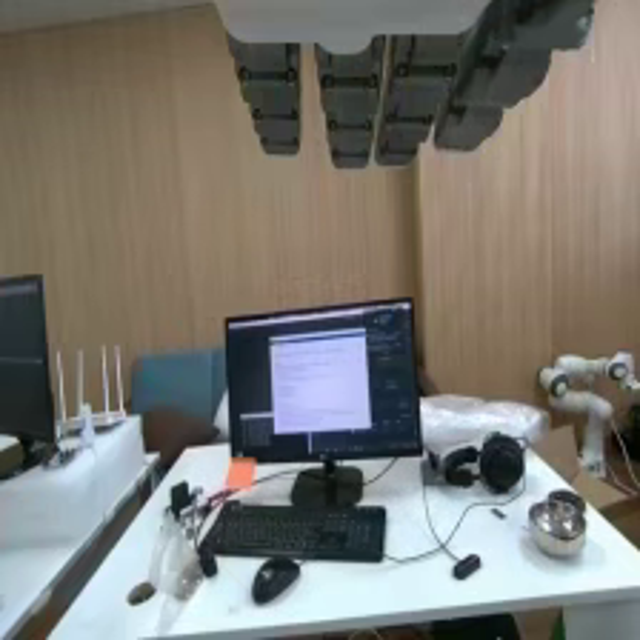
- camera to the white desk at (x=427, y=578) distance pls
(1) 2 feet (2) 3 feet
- 2
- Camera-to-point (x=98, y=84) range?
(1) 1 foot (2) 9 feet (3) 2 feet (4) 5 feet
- 2
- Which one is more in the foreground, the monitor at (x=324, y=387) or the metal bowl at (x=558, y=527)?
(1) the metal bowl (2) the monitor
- 1
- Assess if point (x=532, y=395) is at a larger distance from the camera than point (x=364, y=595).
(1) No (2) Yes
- 2
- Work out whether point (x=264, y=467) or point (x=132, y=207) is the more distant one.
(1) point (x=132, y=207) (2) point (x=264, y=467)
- 1
